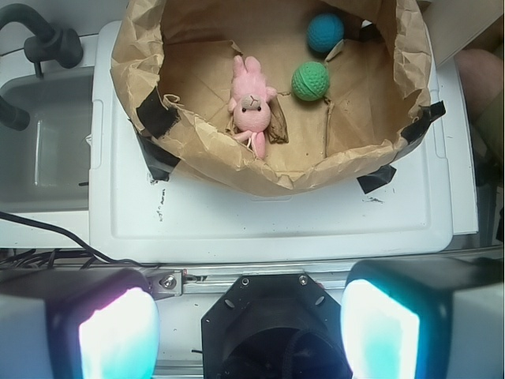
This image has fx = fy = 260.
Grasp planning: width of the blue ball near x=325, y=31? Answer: About 0.040 m, judging by the image.
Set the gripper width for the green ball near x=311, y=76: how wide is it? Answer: Best guess: 0.038 m.
